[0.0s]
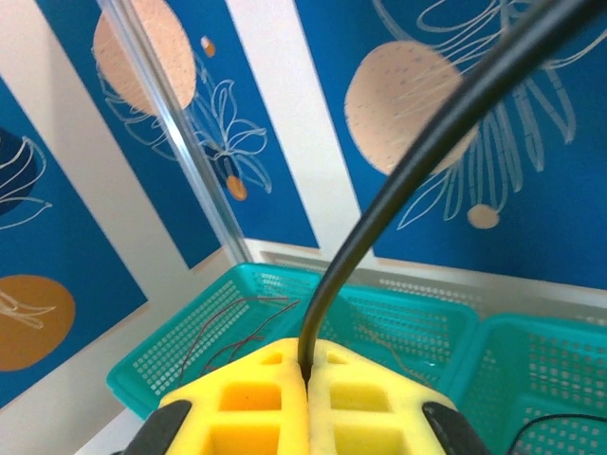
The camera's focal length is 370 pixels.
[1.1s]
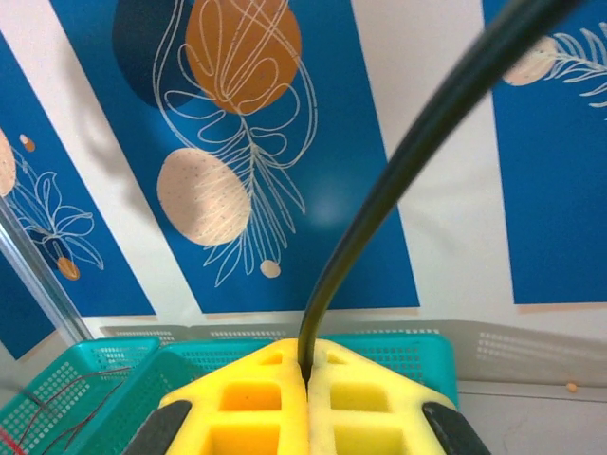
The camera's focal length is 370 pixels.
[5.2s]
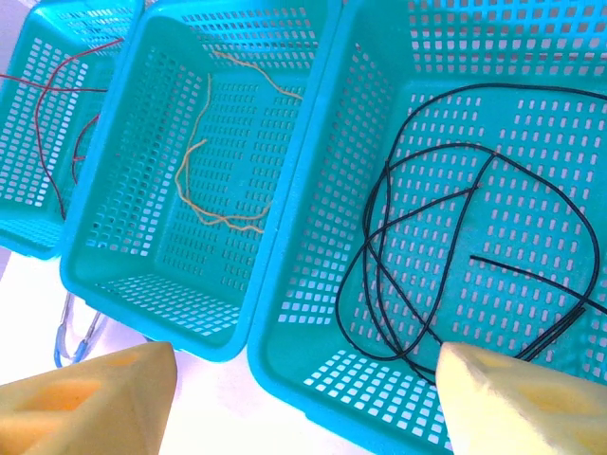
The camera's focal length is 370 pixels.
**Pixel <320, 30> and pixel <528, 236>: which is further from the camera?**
Pixel <320, 30>.

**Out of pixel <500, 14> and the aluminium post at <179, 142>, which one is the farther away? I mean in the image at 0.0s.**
The aluminium post at <179, 142>.

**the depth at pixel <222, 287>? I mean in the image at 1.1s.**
Around 26.7 in.

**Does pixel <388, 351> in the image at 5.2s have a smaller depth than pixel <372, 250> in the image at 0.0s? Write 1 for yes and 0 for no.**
1

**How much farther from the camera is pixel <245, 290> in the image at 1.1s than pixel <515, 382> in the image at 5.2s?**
23.3 in.

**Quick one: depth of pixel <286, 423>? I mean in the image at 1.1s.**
Around 2.3 in.

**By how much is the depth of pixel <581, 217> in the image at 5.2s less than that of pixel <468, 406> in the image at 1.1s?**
9.6 in.

